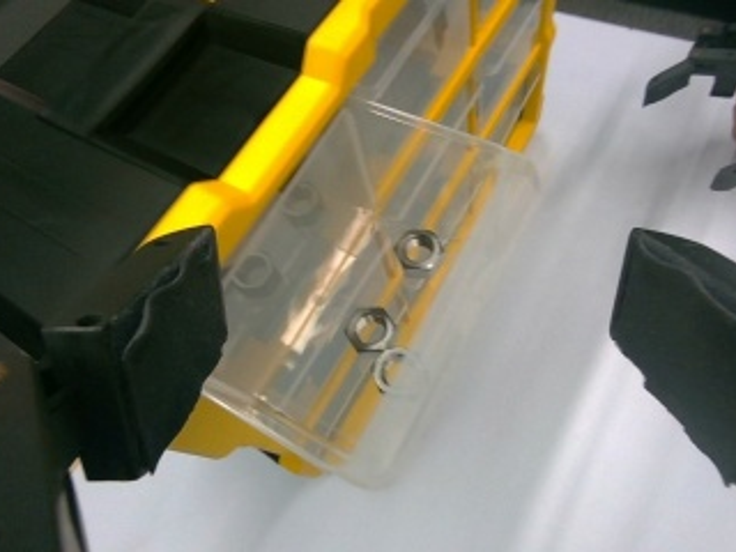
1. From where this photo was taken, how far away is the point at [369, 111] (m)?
Looks like 0.191 m.
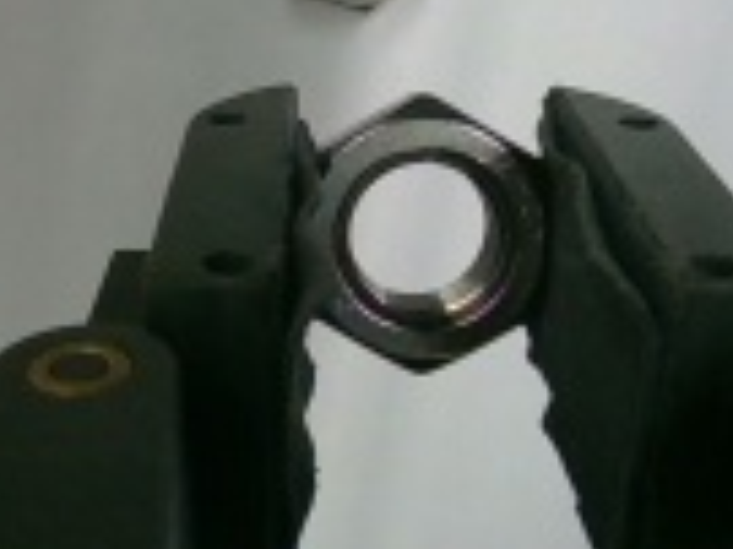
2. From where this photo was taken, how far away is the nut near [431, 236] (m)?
Looks like 0.253 m.
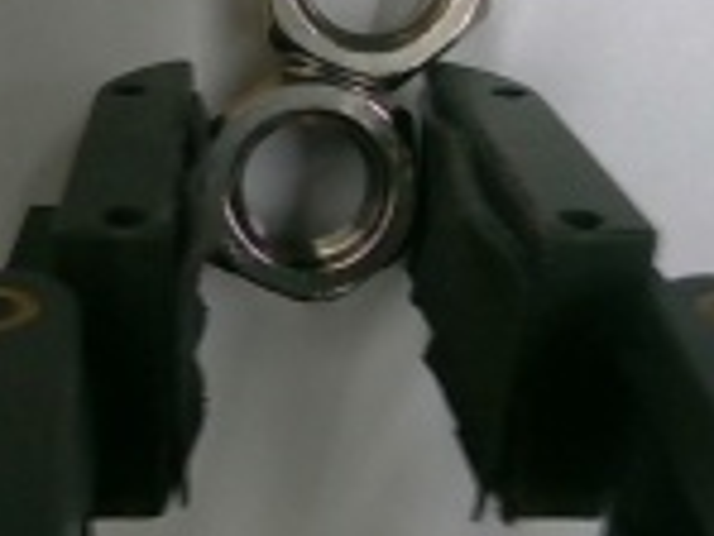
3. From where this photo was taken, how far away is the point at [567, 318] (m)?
Looks like 0.077 m.
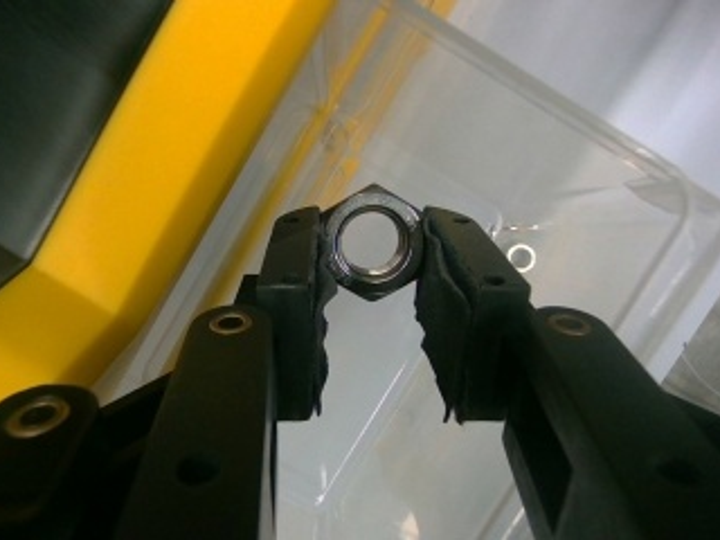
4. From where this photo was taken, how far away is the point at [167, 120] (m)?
Looks like 0.060 m.
